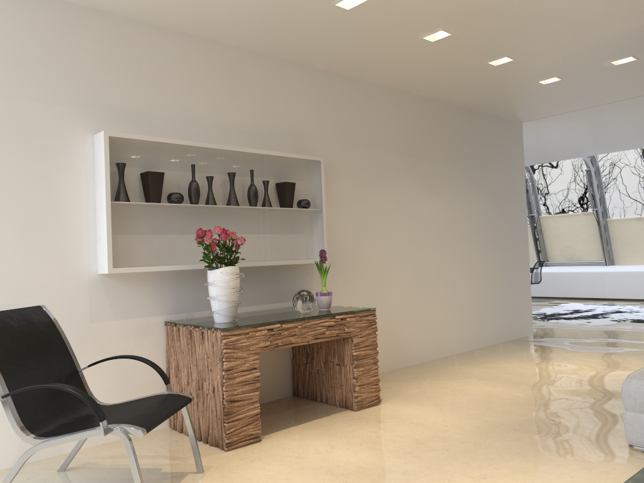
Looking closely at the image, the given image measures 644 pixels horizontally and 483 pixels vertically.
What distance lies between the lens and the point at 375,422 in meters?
3.87

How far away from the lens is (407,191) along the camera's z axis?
5.91 m

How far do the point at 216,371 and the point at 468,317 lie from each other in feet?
12.8

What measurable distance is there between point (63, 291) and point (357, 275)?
2678mm

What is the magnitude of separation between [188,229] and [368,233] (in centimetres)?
207

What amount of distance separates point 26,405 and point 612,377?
4.58 m

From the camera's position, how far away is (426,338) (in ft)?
19.7

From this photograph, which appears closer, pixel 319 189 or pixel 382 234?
pixel 319 189

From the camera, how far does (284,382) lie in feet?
15.4

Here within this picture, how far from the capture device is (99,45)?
377 centimetres

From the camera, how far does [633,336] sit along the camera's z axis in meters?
7.09

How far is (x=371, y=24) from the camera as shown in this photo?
13.8 feet

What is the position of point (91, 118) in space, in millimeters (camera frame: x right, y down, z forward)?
(-1534, -818, 3711)

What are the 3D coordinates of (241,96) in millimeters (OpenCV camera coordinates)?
(-652, -1180, 4538)

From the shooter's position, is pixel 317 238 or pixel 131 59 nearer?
pixel 131 59

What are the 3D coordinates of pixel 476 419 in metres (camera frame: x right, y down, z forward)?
(1.07, 1.23, 3.86)

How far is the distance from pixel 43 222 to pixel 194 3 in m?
1.74

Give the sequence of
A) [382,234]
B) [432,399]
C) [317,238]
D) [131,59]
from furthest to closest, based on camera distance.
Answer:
[382,234] → [317,238] → [432,399] → [131,59]

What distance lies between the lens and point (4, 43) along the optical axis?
338 cm

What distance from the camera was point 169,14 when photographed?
3901 mm

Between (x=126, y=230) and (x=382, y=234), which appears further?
(x=382, y=234)

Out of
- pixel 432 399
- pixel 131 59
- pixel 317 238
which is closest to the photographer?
pixel 131 59

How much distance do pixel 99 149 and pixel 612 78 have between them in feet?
16.8
